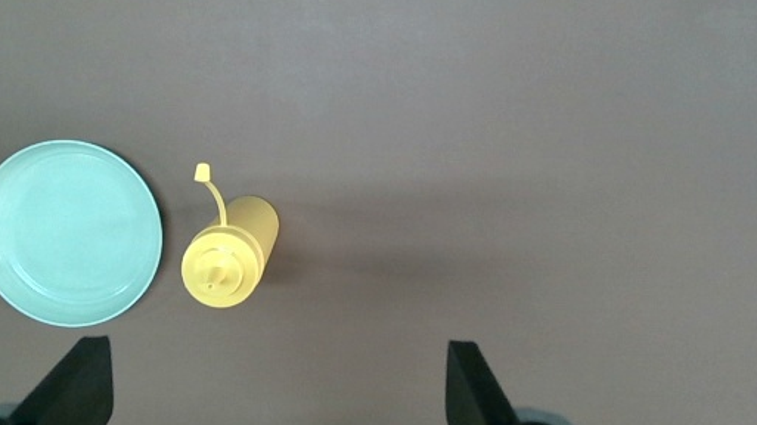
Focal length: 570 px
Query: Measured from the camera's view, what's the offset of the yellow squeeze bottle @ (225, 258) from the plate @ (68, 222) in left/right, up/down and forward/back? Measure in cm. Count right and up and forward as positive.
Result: [+19.5, -0.7, -16.4]
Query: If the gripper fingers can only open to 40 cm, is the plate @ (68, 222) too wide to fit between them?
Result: no
